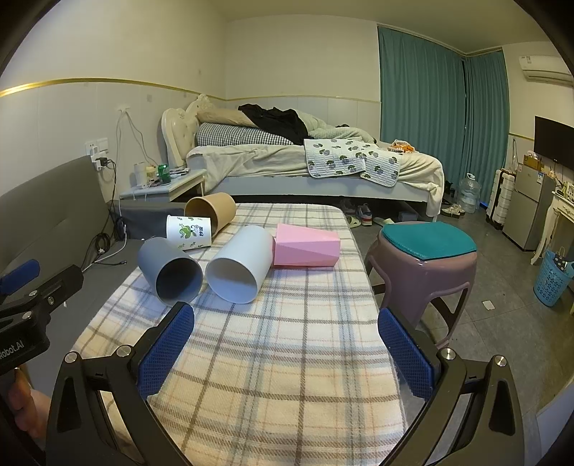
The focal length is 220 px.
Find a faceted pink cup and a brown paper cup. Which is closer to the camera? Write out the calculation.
Faceted pink cup: pixel (305, 245), depth ~ 31.7 cm
Brown paper cup: pixel (212, 211), depth ~ 43.3 cm
Compare the depths: 31.7 < 43.3
Closer to the camera: faceted pink cup
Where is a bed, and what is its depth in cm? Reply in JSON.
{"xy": [301, 165], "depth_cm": 145.8}
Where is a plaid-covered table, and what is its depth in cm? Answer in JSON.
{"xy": [287, 358], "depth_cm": 20.3}
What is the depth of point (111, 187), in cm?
93.7
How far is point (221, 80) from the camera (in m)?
2.219
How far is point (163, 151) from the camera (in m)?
1.406
